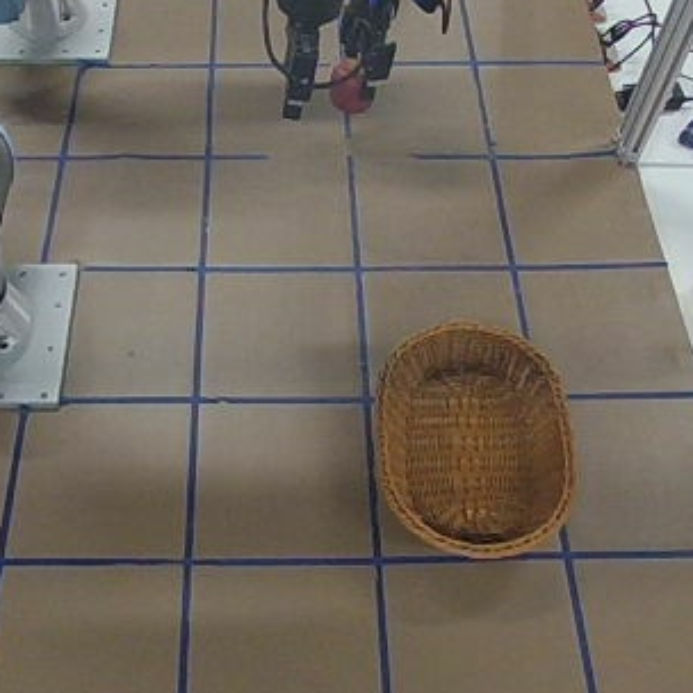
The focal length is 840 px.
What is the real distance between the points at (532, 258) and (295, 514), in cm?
56.8
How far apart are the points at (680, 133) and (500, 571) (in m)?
0.99
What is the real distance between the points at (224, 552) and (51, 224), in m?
0.63
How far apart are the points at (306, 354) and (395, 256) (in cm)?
23.3
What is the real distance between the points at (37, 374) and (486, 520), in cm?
64.5
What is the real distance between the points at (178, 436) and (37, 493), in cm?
20.1
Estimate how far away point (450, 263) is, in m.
1.30
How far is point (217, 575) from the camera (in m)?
1.05
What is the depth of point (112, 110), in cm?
148.0
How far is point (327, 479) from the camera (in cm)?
111.7
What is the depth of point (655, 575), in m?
1.05
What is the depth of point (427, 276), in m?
1.29
